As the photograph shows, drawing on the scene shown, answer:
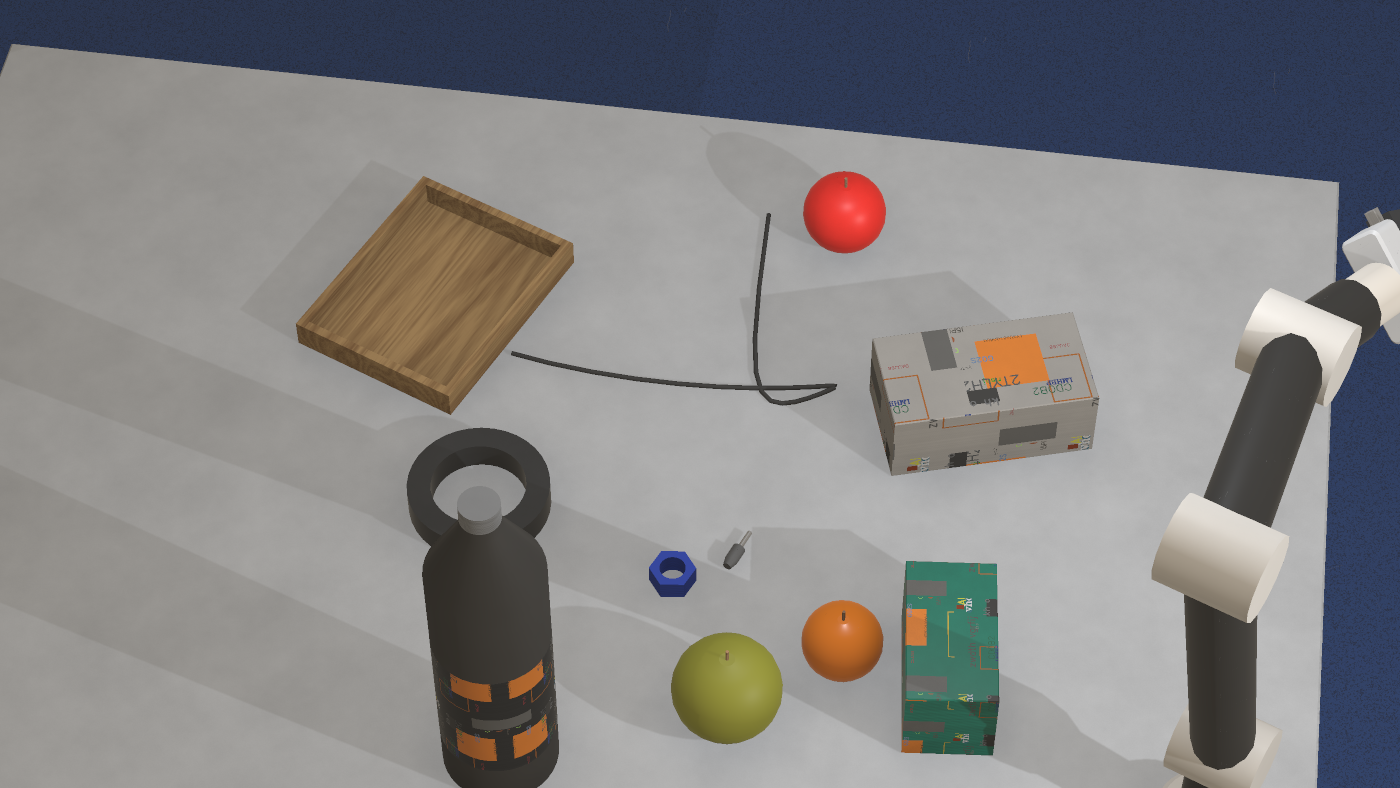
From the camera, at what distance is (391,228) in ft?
9.360

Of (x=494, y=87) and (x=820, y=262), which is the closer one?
(x=820, y=262)

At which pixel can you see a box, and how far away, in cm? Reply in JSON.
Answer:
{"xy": [983, 393], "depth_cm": 268.0}

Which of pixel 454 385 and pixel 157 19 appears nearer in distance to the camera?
pixel 454 385

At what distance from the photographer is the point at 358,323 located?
2.811 meters

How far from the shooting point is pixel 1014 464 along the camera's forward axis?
2.721 meters

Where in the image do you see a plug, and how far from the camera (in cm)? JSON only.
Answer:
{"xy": [736, 552], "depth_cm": 265.5}

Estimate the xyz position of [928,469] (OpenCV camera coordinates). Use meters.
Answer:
(0.183, 0.061, 2.714)

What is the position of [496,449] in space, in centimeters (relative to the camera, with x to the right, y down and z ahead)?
(-16.3, 4.4, 270.3)

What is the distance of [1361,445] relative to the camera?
3.496m

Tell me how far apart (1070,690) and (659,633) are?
0.319 m

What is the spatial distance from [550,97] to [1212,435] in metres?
1.271

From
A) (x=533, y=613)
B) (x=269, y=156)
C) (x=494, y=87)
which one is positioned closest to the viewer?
(x=533, y=613)

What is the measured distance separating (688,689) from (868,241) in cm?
49.6

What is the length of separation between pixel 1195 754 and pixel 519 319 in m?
0.720

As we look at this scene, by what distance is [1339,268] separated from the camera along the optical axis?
3646mm

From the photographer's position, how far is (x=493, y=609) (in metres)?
2.341

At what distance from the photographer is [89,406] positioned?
2.760 metres

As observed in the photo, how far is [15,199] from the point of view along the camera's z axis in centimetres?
290.2
